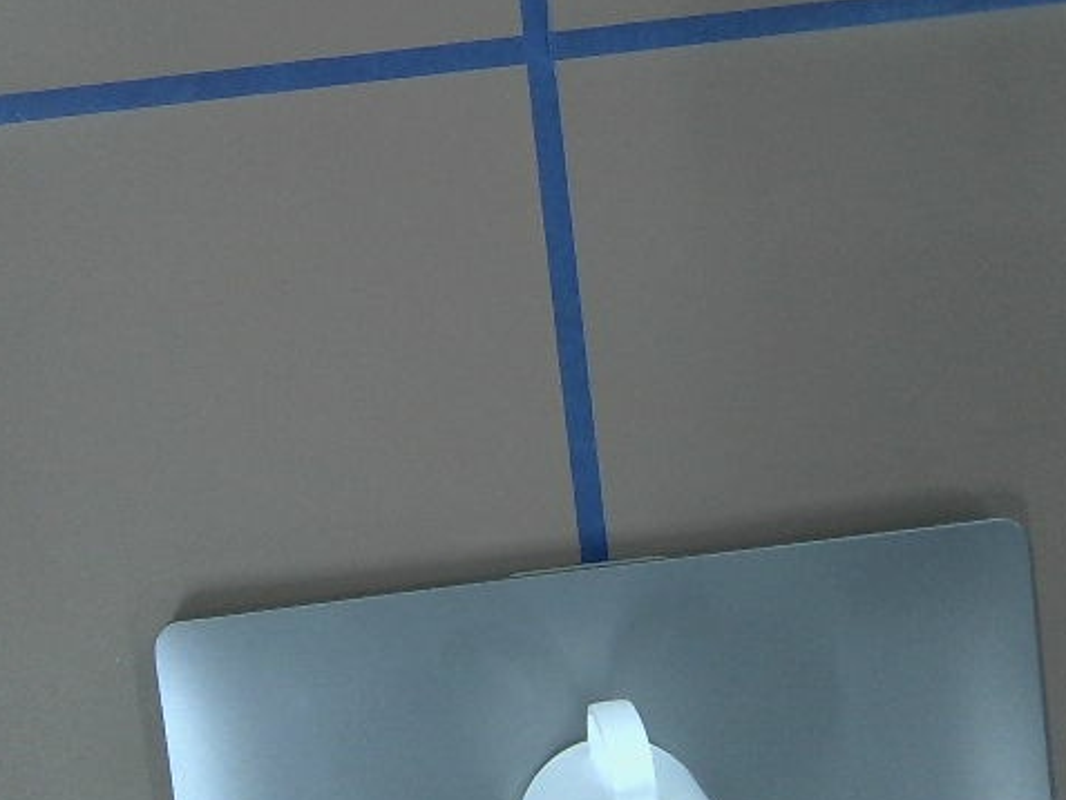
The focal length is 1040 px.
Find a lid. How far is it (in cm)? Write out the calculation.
Position in the image: (360, 709)
Endpoints: (168, 753), (1041, 673)
Apparent size = √((1041 - 168)² + (753 - 673)²) = 877 px
Actual size ≈ 30.6 cm
Depth = focal length · actual size / apparent size = 1040 · 30.6 / 877 = 36.3 cm
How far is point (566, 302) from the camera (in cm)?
36.8
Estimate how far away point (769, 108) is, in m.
0.365
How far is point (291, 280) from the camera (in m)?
0.367
